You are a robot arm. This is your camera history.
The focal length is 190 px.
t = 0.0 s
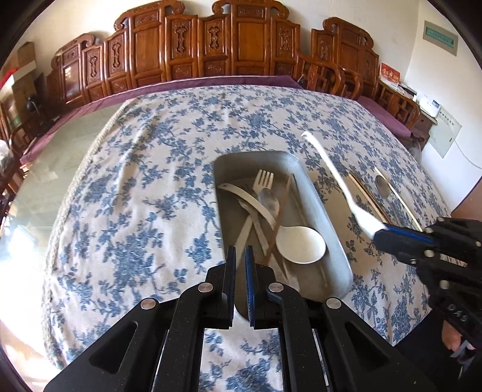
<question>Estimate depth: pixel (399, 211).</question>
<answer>Its depth is about 272 millimetres.</answer>
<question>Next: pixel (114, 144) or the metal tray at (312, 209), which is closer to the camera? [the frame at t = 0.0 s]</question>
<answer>The metal tray at (312, 209) is nearer.</answer>
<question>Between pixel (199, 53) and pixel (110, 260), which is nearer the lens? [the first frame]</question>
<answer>Looks like pixel (110, 260).</answer>
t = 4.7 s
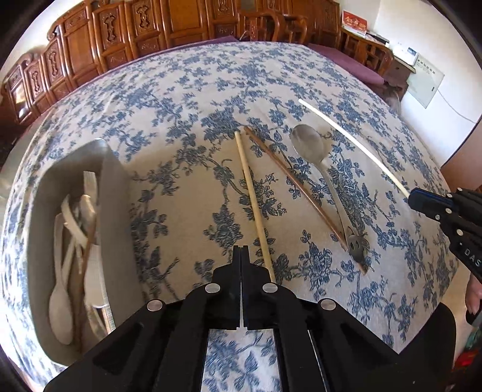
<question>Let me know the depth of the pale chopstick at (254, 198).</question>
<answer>Maybe 169 millimetres.</answer>
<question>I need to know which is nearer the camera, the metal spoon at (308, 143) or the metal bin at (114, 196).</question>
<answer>The metal bin is nearer.</answer>
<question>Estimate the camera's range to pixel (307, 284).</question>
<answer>About 137 millimetres from the camera.</answer>
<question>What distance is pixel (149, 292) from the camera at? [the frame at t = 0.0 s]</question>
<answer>About 181 millimetres.</answer>
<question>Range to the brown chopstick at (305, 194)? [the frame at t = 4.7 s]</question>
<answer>Estimated at 174 millimetres.</answer>
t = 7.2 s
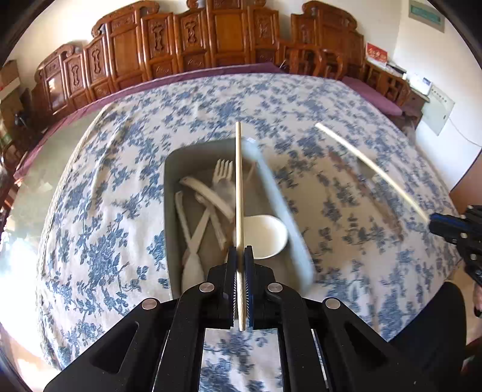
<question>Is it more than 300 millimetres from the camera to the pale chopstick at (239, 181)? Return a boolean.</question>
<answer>false</answer>
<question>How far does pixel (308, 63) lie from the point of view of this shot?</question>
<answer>I'd say 692 millimetres.</answer>
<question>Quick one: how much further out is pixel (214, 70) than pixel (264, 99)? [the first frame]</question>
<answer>494 millimetres more distance.</answer>
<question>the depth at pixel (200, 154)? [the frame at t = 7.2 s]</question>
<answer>The depth is 244 millimetres.</answer>
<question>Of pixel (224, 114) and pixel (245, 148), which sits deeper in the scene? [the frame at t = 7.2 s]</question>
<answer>Pixel (224, 114) is more distant.</answer>
